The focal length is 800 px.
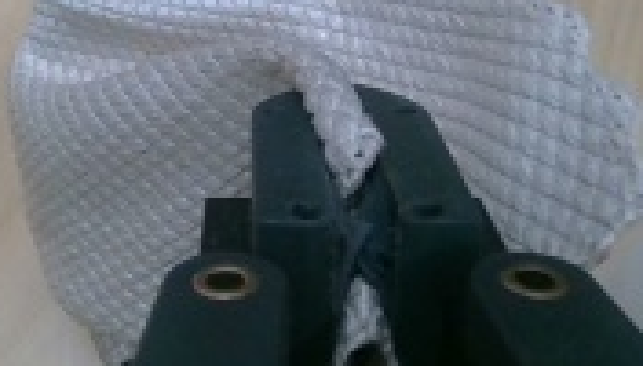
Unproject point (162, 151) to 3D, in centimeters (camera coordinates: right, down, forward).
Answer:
(-2.4, -0.5, 11.8)

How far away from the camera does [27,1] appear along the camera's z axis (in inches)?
8.75

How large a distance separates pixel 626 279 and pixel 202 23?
129mm

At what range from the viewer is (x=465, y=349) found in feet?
0.25

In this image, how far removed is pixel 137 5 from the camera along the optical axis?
13.7cm

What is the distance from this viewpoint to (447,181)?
84mm

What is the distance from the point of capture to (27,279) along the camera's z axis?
0.19 meters

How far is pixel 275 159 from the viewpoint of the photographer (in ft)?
0.28

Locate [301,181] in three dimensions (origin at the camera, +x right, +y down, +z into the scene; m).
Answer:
(-0.002, 0.000, 0.082)

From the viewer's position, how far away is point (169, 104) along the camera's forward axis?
114mm

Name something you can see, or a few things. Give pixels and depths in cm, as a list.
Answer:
- sheet (210, 78): 11.0 cm

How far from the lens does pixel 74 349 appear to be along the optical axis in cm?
18.6
